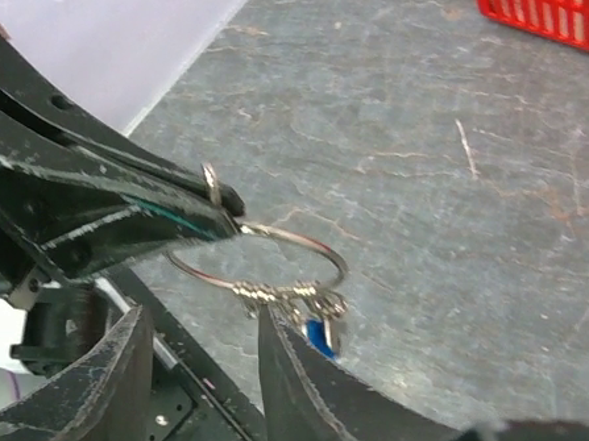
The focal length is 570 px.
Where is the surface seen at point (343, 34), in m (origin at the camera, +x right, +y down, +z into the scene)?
(0.053, -0.213, 0.681)

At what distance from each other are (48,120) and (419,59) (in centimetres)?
49.5

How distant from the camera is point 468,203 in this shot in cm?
53.9

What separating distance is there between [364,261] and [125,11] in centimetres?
44.8

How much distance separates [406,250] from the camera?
1.765 ft

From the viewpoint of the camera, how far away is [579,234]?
0.496m

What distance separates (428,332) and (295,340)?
1.325 feet

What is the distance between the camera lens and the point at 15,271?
22.4 centimetres

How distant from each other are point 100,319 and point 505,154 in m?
0.396

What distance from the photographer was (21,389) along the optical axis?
615 millimetres

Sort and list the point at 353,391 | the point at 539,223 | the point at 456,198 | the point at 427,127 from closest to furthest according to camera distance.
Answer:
the point at 353,391 < the point at 539,223 < the point at 456,198 < the point at 427,127

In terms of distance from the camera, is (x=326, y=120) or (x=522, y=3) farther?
(x=326, y=120)

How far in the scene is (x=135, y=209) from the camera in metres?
0.212

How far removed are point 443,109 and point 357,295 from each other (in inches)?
8.10

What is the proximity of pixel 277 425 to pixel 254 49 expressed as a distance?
666 mm

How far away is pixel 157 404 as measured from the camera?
54.3 centimetres

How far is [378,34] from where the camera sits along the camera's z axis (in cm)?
66.3

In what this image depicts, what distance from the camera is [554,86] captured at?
0.563 meters

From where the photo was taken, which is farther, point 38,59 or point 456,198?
point 38,59

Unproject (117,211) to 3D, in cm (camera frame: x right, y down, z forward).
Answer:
(-6.8, -0.4, 21.2)

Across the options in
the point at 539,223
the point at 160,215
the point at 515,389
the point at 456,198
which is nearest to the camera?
the point at 160,215

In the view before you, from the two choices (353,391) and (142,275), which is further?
(142,275)

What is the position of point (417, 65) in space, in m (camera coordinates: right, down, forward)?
(0.124, -0.161, 0.626)
